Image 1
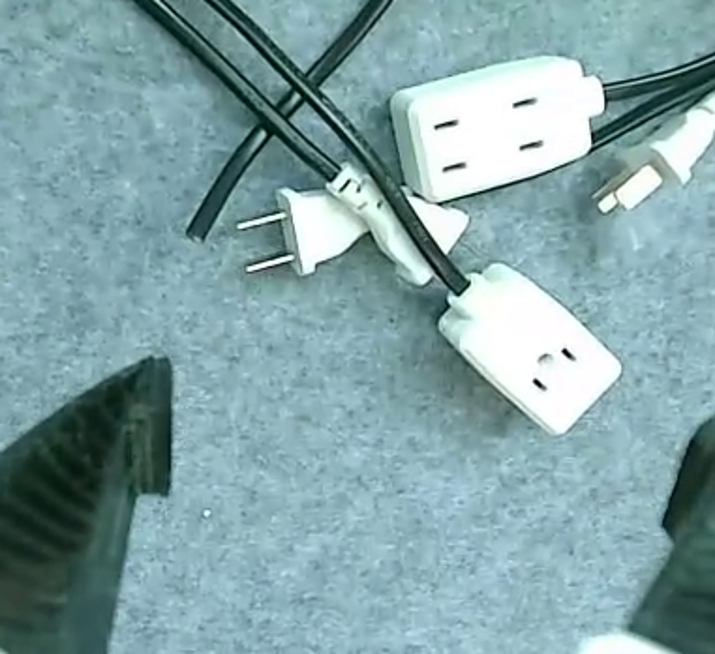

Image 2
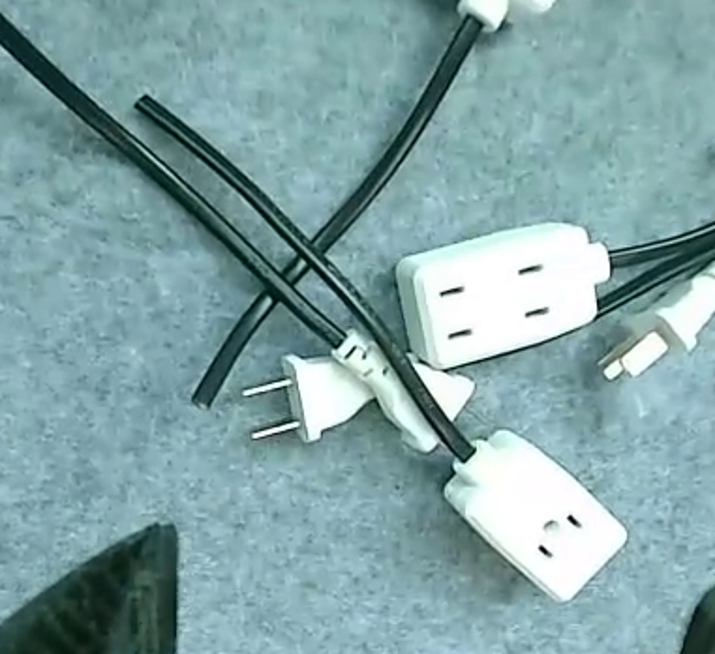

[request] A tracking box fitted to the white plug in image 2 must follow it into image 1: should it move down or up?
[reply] Up.
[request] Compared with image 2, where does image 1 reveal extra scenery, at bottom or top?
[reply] Bottom.
